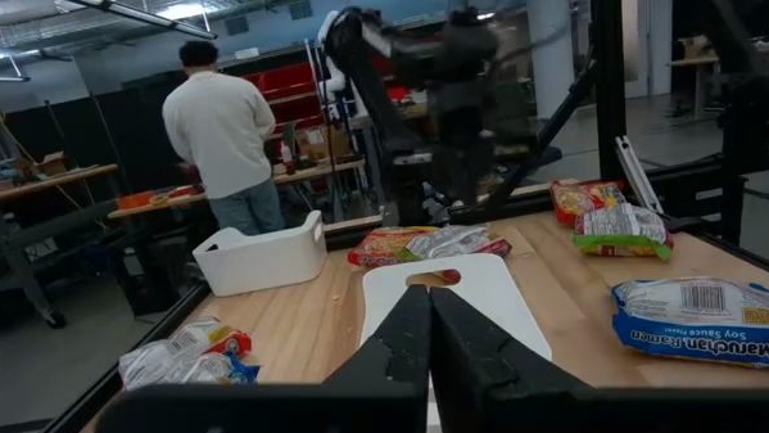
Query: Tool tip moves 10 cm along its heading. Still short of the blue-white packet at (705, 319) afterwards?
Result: yes
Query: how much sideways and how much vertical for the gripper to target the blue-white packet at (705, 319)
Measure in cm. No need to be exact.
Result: right 24 cm and down 12 cm
